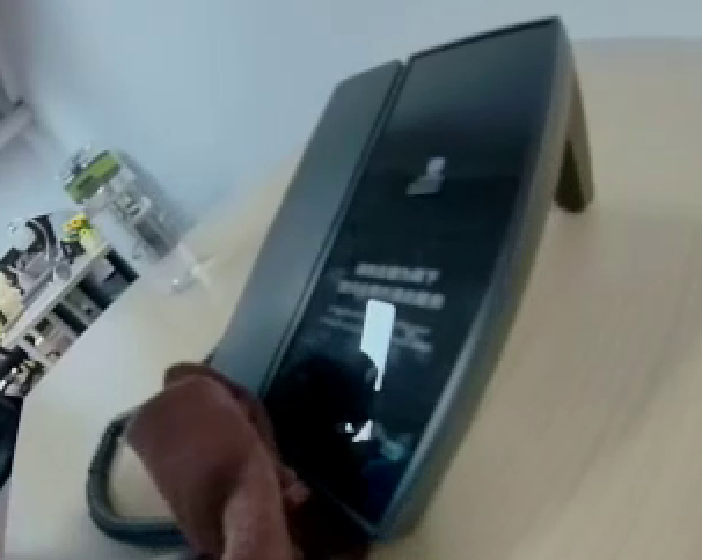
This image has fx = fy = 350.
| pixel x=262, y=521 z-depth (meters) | 0.072 |
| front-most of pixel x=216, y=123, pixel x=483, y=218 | pixel x=483, y=218 |
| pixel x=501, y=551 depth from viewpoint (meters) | 0.081 |
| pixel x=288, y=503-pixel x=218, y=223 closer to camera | pixel x=288, y=503 |
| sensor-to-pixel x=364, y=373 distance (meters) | 0.104 |
